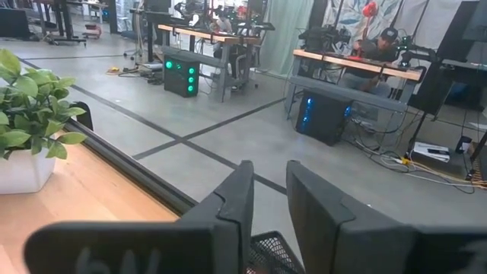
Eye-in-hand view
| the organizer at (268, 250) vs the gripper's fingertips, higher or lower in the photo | lower |
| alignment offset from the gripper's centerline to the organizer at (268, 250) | 7 millimeters right, 81 millimeters down |
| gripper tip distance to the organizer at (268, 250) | 89 millimeters |
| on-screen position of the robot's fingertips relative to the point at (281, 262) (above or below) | above |
